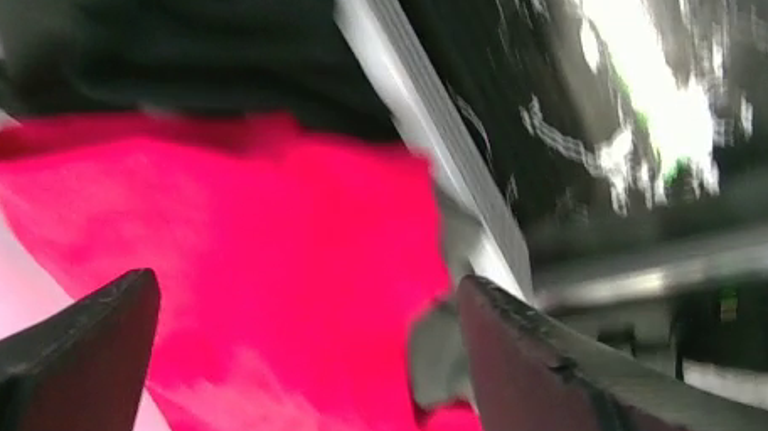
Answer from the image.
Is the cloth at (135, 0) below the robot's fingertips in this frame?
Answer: no
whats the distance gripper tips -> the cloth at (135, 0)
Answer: 4.8 inches
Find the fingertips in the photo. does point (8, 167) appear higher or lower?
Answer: higher
